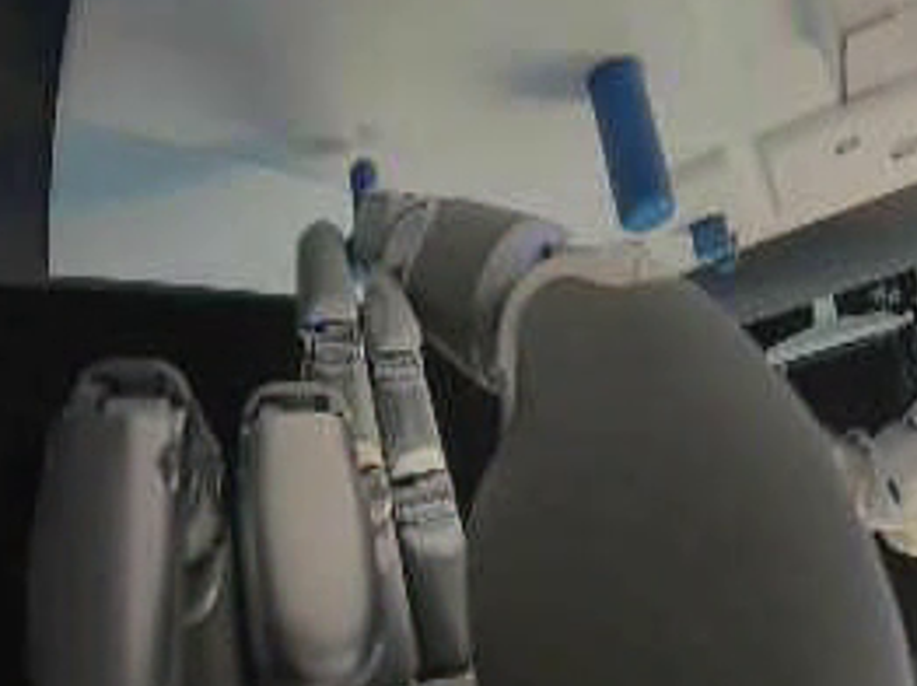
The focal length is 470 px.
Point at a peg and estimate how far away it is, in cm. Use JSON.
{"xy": [628, 138], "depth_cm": 11.3}
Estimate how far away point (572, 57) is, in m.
0.121
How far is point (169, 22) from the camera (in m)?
0.073
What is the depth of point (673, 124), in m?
0.164
